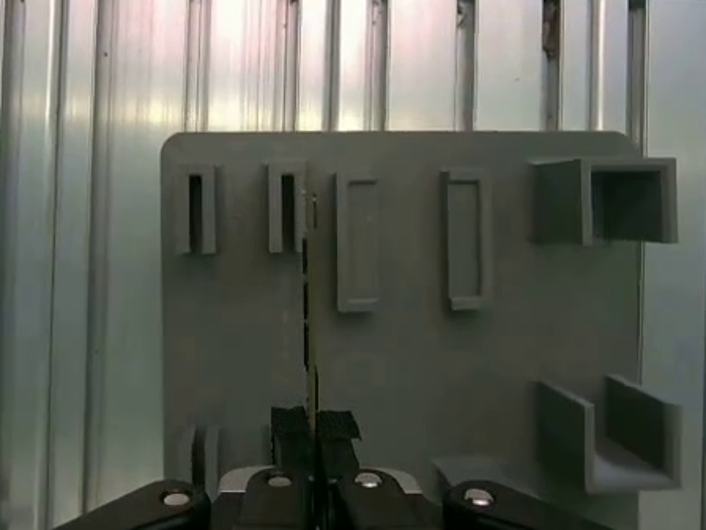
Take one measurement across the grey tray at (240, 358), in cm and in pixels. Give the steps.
Actual span ≈ 20.6 cm
Edge pixels: (164, 331), (637, 331)
Span in the image = 637 - 164 = 473 px
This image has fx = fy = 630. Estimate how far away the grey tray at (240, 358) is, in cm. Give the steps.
Distance from the camera = focal length * actual span / span in the image = 630 * 20.6 / 473 = 27.4 cm
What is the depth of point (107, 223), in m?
0.272
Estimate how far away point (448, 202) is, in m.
0.261
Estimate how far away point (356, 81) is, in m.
0.277
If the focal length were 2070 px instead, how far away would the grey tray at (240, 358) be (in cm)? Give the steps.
Distance from the camera = focal length * actual span / span in the image = 2070 * 20.6 / 473 = 90.2 cm
